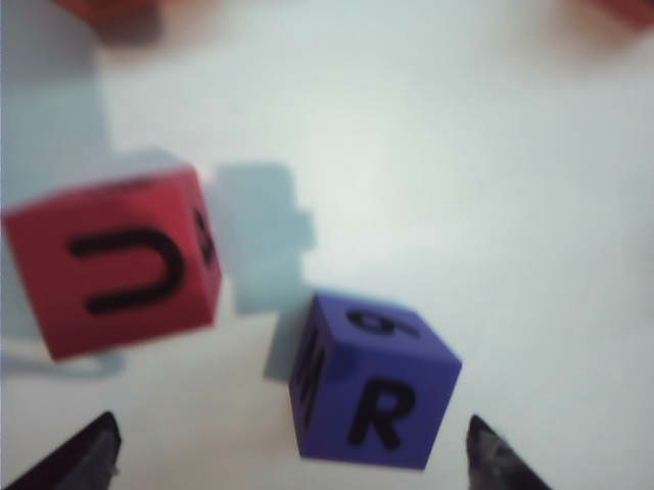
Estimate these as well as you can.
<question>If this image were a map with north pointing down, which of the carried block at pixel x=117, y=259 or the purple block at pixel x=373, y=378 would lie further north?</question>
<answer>the purple block</answer>
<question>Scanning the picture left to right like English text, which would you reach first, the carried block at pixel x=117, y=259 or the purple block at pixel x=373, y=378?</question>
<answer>the carried block</answer>
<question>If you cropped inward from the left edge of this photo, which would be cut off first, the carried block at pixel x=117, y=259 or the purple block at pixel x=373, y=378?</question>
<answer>the carried block</answer>
